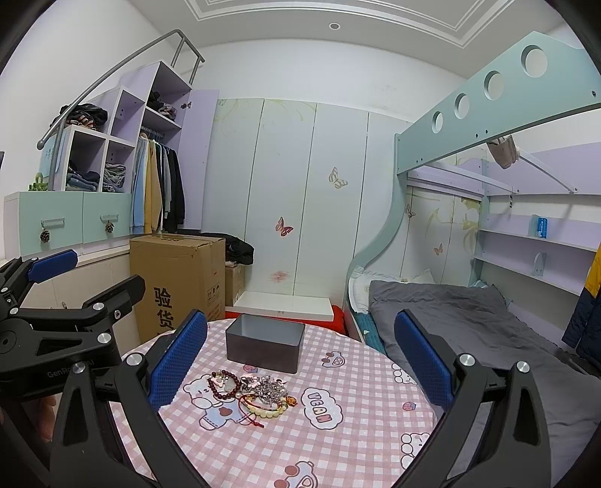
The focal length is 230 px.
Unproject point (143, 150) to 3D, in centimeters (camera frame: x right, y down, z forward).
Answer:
(-90.5, -54.6, 104.4)

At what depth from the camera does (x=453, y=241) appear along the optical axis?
1576mm

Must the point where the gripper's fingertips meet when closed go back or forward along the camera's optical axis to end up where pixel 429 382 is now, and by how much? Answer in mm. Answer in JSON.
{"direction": "back", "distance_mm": 60}

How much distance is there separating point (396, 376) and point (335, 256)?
127.2cm

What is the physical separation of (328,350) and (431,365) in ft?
1.487

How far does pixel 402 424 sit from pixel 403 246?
1.506 meters

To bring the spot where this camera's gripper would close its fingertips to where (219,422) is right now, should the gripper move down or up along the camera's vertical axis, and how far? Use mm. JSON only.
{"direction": "down", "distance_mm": 218}

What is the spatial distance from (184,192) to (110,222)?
0.687 meters

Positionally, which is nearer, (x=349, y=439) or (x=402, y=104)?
(x=349, y=439)

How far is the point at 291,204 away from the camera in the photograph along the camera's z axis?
160.1cm

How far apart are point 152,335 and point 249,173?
1.234m

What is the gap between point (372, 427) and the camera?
0.256 metres

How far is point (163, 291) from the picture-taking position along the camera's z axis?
96.5 centimetres

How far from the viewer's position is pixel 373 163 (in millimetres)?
1540

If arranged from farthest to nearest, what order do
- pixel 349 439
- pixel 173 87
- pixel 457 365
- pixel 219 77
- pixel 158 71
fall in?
pixel 219 77
pixel 173 87
pixel 158 71
pixel 349 439
pixel 457 365

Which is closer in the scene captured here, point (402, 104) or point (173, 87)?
point (173, 87)

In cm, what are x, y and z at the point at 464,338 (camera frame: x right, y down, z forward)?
(77.2, 43.8, 82.5)

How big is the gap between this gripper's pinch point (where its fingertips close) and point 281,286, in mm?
1579

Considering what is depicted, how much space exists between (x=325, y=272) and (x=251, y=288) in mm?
560

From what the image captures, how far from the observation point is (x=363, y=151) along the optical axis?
1.532 m

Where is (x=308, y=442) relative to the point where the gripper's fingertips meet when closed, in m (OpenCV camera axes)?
(0.011, 0.230, 0.100)

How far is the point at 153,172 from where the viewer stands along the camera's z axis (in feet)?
3.692

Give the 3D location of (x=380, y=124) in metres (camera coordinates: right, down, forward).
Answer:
(0.604, -0.895, 1.500)

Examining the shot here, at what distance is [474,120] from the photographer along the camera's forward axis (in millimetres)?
605

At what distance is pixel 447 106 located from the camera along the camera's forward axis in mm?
773

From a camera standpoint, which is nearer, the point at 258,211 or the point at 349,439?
the point at 349,439

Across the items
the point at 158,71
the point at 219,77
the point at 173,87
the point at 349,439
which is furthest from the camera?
the point at 219,77
